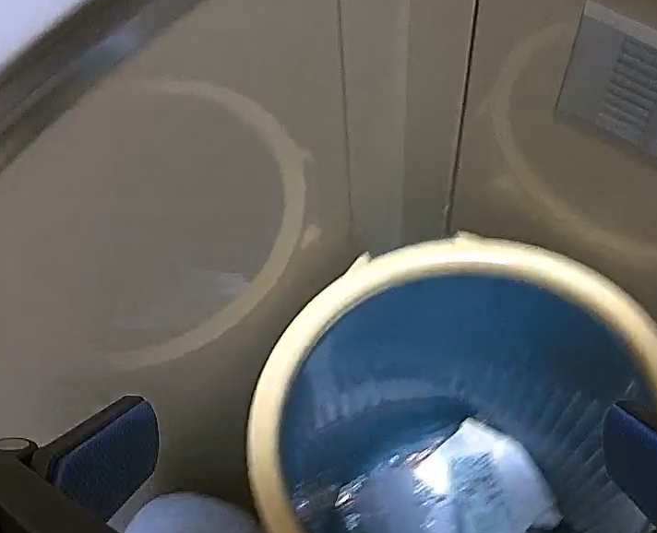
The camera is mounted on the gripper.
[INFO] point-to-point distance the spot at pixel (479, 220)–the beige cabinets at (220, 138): 27.4 centimeters
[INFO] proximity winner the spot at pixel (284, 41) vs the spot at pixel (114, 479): the spot at pixel (114, 479)
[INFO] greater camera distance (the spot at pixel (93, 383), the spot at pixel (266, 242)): the spot at pixel (266, 242)
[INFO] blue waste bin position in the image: (405, 343)
